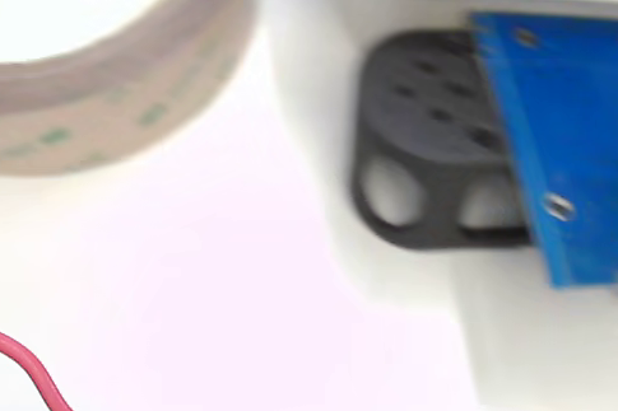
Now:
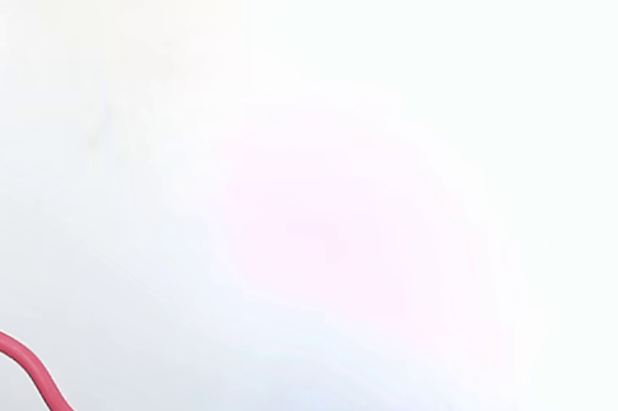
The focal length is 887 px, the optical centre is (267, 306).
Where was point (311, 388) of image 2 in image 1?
out of view
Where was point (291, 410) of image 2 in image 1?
out of view
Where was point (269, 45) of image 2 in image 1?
[2, 276]
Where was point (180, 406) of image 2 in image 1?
out of view
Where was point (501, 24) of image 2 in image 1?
[145, 262]
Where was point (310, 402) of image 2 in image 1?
out of view
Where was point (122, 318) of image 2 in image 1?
out of view
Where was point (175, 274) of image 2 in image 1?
out of view
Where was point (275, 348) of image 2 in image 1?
out of view
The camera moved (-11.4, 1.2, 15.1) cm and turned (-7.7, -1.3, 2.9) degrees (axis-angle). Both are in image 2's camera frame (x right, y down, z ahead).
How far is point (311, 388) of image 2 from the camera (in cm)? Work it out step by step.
Match in image 1: out of view, so can't triangulate
Depth by eye ≈ 20.7 cm
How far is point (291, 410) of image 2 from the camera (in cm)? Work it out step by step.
Match in image 1: out of view, so can't triangulate
Depth by eye ≈ 20.6 cm
